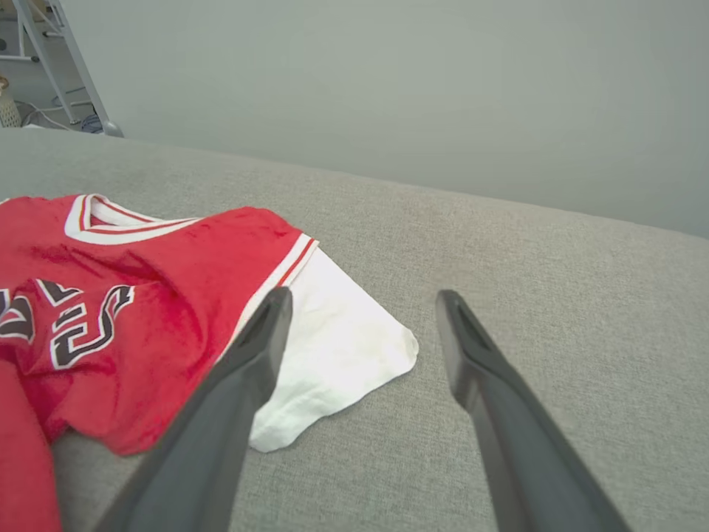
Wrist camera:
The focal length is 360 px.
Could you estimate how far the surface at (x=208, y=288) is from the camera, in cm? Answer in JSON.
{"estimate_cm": 24.4}
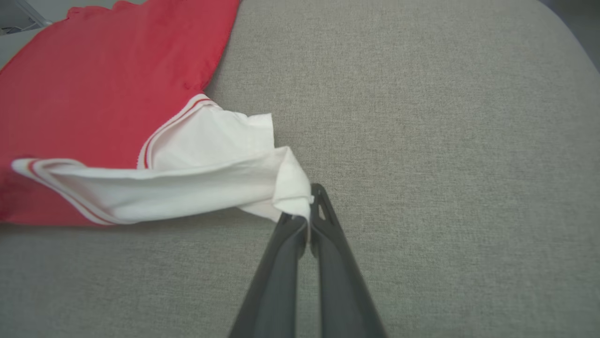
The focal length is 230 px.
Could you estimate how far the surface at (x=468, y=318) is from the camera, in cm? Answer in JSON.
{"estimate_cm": 13.0}
